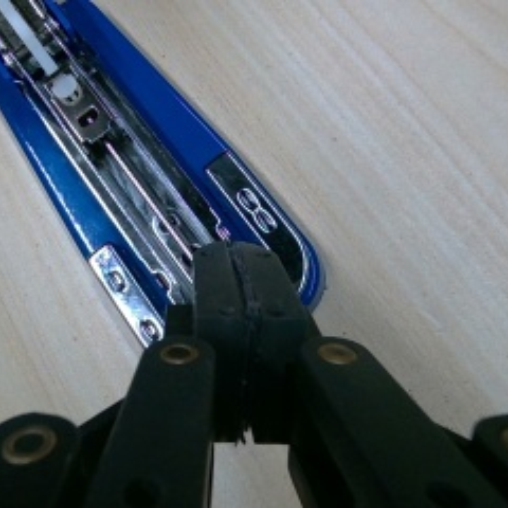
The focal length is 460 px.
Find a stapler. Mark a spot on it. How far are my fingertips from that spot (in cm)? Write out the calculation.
Where the fingertips would meet: at (228, 280), depth ≈ 11.2 cm
Stapler: at (157, 195), depth ≈ 14.0 cm
Ahead = object depth - fingertip depth = 14.0 - 11.2 = 2.8 cm
Right of the fingertips ≈ -1.9 cm
Down from the fingertips ≈ -2.4 cm
Total distance = sqrt(ahead^2 + right^2 + down^2) = sqrt(2.8^2 + (-1.9)^2 + (-2.4)^2) = 4.1 cm
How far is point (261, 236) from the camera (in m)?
0.13
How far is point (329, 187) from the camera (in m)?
0.14
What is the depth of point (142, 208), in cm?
14.1
